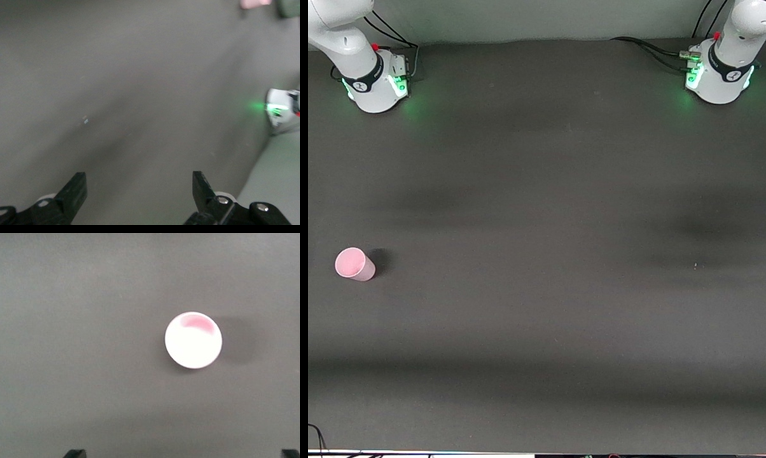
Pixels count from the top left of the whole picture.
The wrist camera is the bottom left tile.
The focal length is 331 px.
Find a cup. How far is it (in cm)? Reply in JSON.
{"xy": [193, 340], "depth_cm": 50.0}
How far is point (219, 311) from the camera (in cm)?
53.2
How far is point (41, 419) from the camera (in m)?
0.580
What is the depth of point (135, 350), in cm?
55.1
